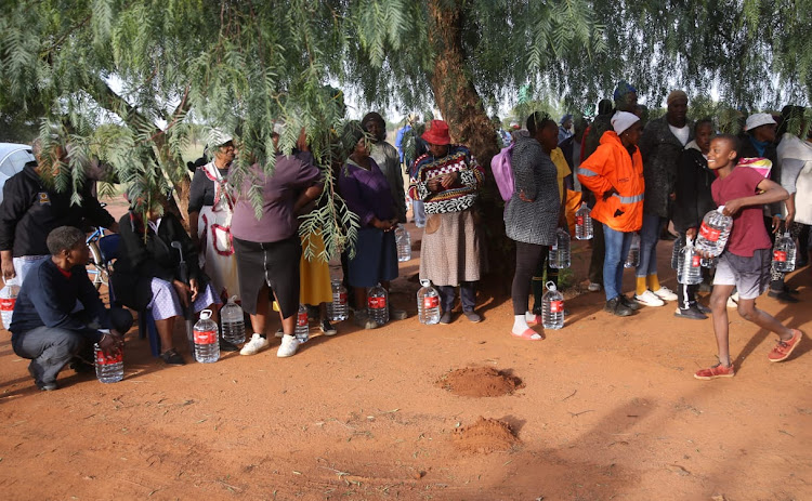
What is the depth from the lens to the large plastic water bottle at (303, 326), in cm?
654.7
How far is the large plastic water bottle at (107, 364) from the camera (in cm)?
560.5
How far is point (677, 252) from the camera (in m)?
7.133
